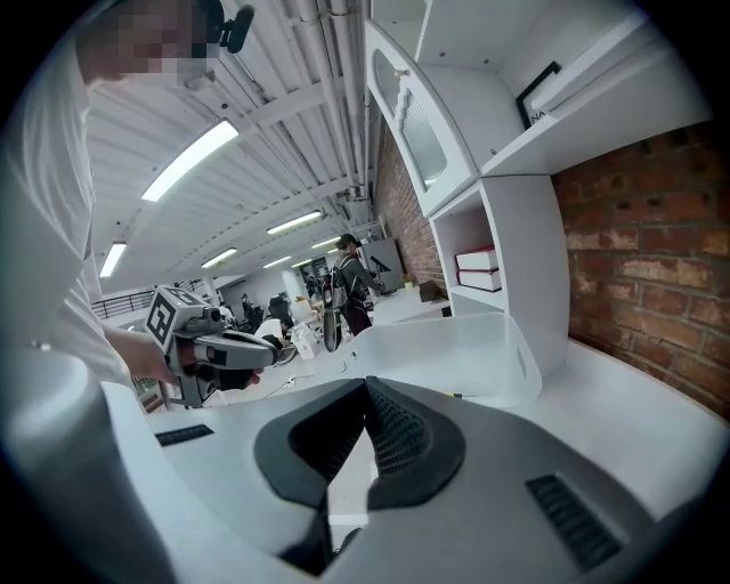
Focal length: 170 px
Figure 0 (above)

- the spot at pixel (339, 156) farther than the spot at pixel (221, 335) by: 2.0 m
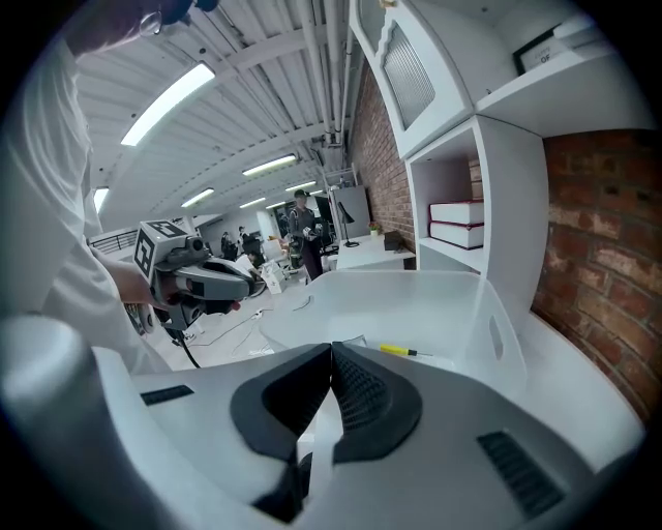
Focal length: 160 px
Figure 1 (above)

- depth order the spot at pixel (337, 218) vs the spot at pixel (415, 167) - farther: The spot at pixel (337, 218)
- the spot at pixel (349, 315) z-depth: 0.4 m
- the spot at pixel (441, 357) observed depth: 0.3 m
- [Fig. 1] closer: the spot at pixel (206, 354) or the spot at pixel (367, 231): The spot at pixel (206, 354)
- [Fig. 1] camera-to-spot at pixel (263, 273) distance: 2.7 m
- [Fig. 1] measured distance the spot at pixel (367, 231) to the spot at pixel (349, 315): 2.2 m
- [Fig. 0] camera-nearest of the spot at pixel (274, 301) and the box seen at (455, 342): The box seen at (455, 342)
